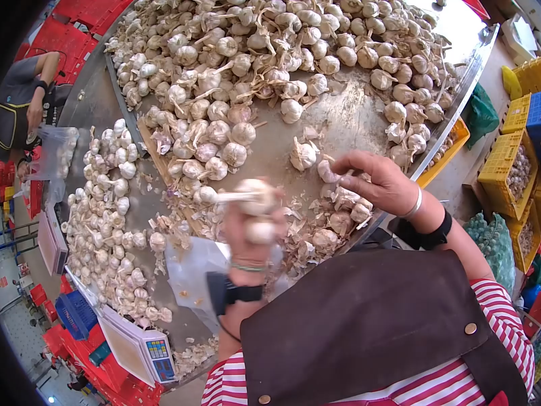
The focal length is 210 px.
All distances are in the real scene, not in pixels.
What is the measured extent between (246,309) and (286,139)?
35.0 cm

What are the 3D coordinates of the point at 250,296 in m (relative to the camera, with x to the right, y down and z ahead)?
(-0.036, 0.159, 0.327)

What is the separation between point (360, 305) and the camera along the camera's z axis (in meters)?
0.179

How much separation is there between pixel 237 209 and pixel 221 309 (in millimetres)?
162

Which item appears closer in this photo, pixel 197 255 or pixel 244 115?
pixel 244 115

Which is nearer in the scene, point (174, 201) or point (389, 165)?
point (389, 165)

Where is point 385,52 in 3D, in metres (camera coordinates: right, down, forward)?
(0.257, -0.358, 0.332)

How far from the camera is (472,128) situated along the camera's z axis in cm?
84.8

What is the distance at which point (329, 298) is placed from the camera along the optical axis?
0.207 meters

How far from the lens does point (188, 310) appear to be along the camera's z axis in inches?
21.65

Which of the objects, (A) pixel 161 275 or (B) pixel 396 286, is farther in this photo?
(A) pixel 161 275

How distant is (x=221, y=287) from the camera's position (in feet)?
0.983

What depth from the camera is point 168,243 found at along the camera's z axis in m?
0.502

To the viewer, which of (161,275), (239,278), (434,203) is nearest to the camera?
(434,203)

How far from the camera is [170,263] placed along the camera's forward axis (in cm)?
50.4

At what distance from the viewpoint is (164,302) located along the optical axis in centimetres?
56.7

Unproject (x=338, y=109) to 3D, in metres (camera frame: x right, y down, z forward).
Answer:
(0.148, -0.211, 0.417)

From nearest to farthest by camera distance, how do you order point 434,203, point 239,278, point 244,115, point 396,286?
point 396,286, point 434,203, point 239,278, point 244,115

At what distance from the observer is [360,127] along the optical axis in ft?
1.352

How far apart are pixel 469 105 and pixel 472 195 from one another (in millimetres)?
657

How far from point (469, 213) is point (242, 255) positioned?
1663 millimetres

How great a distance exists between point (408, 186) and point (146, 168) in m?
0.627

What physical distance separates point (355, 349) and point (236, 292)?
21.4 centimetres
